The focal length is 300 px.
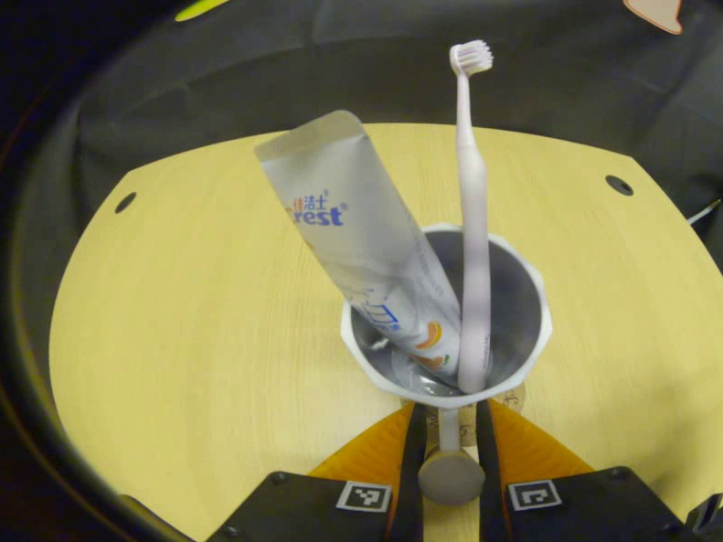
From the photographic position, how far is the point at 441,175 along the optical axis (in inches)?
13.68

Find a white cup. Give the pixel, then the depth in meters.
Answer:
(537, 309), 0.098 meters

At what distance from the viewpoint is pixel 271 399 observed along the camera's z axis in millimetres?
209

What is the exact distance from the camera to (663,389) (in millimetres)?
145

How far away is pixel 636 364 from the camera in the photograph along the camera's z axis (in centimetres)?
17.1

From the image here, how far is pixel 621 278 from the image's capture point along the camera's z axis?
0.229 metres

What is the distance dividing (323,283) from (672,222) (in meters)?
0.543

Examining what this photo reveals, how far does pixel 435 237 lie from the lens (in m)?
0.117

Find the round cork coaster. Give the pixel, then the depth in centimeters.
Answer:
(511,398), 18.4 centimeters

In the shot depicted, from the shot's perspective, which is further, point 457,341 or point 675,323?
point 675,323

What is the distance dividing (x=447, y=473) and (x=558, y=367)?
17.7 cm

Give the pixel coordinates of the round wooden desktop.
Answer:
[186, 313]

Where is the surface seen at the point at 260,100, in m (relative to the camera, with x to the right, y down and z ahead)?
(-0.206, -0.328, 0.408)

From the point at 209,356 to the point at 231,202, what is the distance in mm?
226

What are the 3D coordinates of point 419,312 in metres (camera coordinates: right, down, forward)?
(0.019, 0.015, 0.092)

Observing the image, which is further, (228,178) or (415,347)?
(228,178)

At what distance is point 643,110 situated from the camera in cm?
24.5

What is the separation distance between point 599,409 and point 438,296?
0.703 ft

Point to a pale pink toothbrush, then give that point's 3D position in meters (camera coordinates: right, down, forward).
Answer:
[472, 222], at (0.039, -0.020, 0.098)

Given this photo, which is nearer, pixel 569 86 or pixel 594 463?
pixel 594 463

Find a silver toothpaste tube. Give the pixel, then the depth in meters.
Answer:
(355,227), 0.070 meters

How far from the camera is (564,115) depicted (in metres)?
0.349
